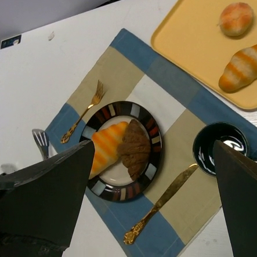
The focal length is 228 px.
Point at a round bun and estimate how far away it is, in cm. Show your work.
Pixel: (235, 19)
Endpoints: (236, 2), (236, 37)
Size in pixels = 37 − 2 = 35 px
Actual size ≈ 6.9 cm
Depth = focal length × actual size / size in pixels = 228 × 6.9 / 35 = 44.9 cm
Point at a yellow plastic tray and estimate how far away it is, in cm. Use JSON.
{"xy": [191, 36], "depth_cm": 51.6}
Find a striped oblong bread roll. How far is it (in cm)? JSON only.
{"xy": [250, 65], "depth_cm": 41.6}
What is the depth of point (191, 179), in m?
0.450
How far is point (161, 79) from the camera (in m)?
0.523
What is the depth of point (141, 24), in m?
0.584
